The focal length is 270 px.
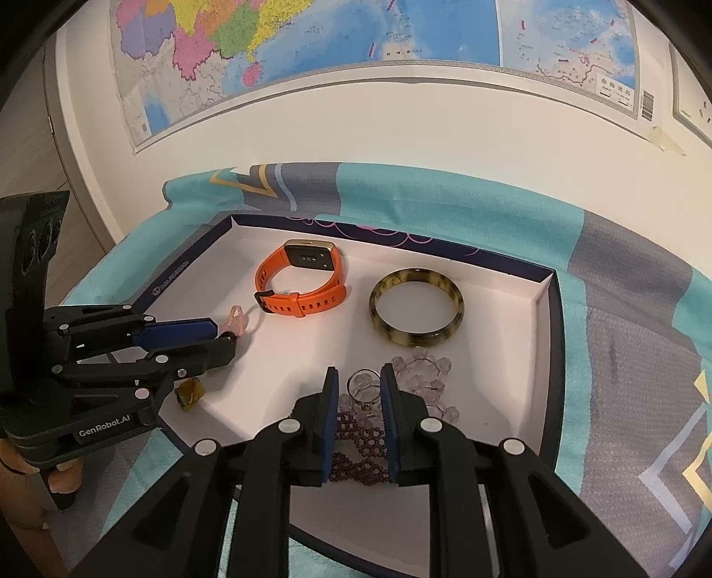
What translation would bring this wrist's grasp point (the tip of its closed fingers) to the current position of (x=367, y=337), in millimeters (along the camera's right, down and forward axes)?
(5, -18, 37)

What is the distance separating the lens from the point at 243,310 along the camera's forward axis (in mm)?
194

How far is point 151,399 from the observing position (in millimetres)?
85

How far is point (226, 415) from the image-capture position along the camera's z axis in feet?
0.457

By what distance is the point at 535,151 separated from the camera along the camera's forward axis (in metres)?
0.173

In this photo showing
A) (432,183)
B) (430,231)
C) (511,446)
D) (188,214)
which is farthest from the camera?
(188,214)

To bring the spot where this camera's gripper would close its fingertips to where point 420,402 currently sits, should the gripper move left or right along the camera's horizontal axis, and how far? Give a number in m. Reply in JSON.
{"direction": "right", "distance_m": 0.022}

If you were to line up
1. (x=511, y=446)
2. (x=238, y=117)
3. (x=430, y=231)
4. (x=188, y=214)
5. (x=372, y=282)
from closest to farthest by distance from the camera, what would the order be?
(x=511, y=446) < (x=372, y=282) < (x=430, y=231) < (x=238, y=117) < (x=188, y=214)

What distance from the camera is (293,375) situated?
15.4 cm

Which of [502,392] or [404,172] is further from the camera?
[404,172]

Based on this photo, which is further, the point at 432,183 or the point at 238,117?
the point at 238,117

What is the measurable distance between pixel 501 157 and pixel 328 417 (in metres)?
0.247

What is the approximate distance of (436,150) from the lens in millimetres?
221

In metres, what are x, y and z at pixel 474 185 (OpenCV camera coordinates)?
(0.107, -0.113, 0.217)

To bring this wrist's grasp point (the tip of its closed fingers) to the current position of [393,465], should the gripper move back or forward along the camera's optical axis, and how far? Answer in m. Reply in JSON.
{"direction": "back", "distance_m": 0.058}

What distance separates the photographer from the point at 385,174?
250mm

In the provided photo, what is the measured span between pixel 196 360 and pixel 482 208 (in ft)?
0.828

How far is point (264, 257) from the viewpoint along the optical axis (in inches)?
9.23

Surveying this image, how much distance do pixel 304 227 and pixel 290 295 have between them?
7.9cm

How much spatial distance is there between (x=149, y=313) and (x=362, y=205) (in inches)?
9.36

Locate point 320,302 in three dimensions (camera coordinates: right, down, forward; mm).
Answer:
(-24, -3, 176)

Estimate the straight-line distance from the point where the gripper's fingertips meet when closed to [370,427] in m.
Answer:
0.022

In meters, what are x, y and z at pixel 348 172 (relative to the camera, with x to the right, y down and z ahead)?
(-0.010, -0.143, 0.264)

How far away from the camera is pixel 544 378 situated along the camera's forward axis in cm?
12.0

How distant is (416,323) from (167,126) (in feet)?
1.848

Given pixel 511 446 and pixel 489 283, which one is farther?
pixel 489 283

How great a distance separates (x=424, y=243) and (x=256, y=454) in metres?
0.164
